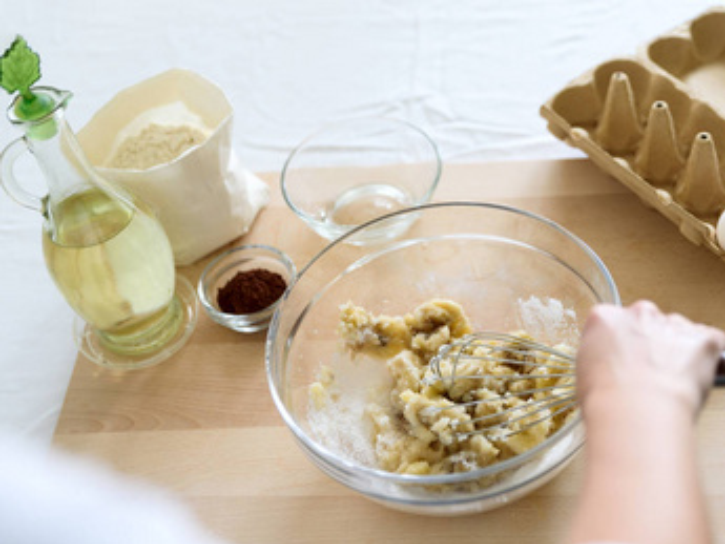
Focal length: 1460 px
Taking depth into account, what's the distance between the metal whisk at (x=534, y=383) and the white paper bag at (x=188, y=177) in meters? 0.31
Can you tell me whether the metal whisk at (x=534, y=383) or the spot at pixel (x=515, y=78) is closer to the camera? metal whisk at (x=534, y=383)
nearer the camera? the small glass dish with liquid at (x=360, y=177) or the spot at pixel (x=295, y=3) small glass dish with liquid at (x=360, y=177)
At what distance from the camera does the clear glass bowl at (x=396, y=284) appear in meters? 1.07
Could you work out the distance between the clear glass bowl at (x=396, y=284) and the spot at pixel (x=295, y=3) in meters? 0.41
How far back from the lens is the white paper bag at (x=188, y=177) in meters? 1.06
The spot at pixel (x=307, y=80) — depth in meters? 1.29
